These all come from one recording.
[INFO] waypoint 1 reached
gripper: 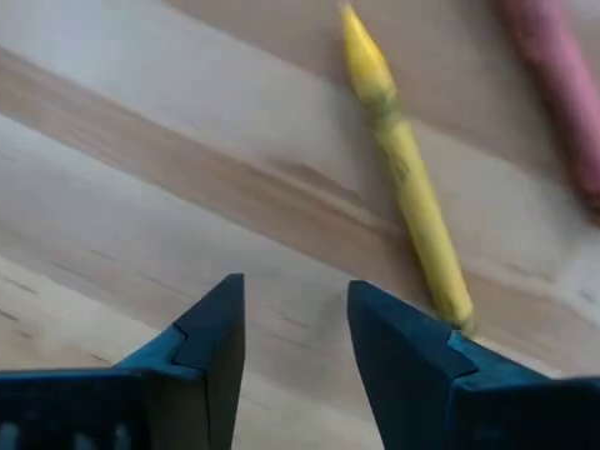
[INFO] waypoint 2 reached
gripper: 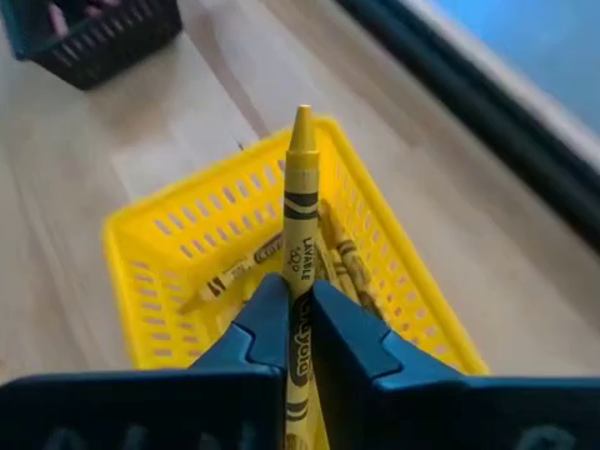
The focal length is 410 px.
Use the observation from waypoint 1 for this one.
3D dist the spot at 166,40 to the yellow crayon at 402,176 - 2.6 inches.
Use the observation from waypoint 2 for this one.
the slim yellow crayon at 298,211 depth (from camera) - 3.6 inches.
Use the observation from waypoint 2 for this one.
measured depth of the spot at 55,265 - 9.3 inches.
